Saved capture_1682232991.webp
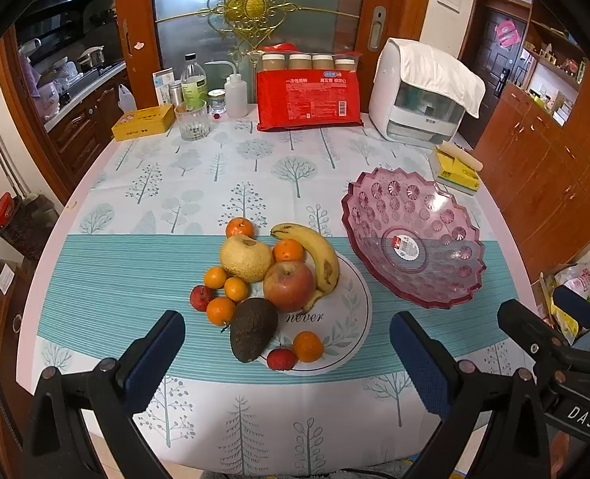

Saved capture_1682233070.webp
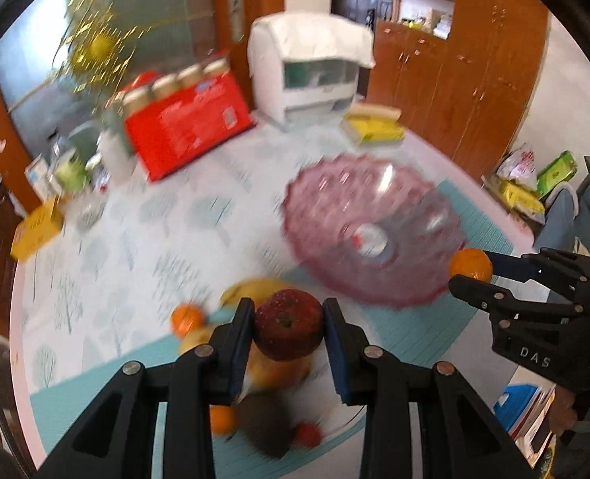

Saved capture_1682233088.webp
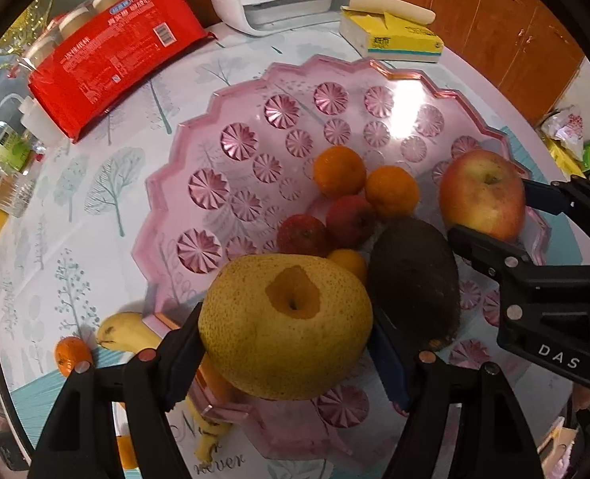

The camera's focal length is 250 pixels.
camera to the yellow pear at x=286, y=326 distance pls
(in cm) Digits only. 8
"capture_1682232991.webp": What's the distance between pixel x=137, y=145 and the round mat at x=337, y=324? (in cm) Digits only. 66
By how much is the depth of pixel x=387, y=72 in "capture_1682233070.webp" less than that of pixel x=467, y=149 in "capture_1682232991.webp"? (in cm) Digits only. 50
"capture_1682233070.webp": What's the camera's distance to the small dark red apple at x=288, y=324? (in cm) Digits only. 10
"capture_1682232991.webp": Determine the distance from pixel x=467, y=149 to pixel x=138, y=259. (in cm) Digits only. 313
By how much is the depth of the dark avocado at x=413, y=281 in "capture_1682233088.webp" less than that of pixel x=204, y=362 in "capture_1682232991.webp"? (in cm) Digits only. 16
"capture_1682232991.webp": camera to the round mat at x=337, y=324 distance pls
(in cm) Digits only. 33
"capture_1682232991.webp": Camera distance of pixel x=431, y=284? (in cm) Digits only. 35
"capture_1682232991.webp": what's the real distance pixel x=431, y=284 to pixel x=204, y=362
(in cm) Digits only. 36
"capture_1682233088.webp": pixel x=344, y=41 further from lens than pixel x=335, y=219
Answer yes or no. yes
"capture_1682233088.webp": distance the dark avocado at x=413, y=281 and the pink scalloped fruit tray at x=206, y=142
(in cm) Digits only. 15
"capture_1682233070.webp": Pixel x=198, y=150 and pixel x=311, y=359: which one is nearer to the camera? pixel x=311, y=359
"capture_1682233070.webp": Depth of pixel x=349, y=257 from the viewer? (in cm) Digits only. 36
